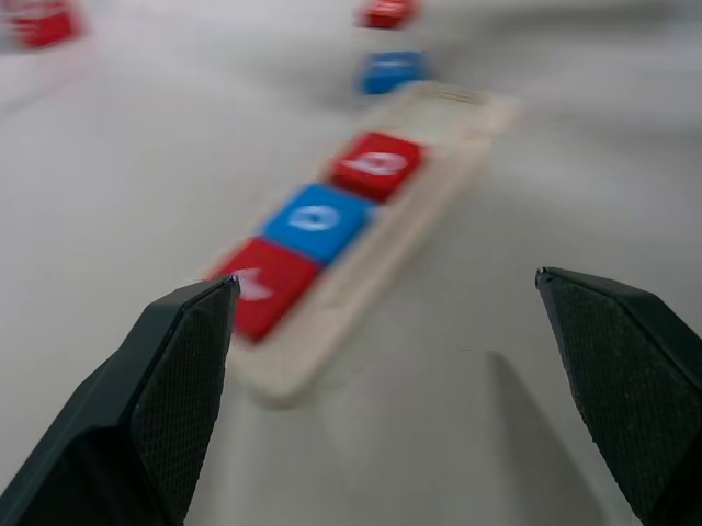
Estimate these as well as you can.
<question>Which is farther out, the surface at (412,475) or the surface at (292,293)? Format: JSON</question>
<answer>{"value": "surface at (292,293)"}</answer>
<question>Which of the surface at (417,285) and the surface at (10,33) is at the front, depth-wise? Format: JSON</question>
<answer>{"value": "surface at (417,285)"}</answer>
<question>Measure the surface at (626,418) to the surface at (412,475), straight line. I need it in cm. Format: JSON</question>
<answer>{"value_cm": 4.9}</answer>
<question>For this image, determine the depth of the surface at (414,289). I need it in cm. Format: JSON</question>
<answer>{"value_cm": 13.7}</answer>
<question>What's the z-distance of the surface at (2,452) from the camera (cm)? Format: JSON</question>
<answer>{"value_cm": 11.5}</answer>
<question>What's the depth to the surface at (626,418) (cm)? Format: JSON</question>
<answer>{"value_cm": 7.0}</answer>
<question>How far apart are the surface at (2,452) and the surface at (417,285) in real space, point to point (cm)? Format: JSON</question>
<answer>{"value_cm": 12.5}</answer>
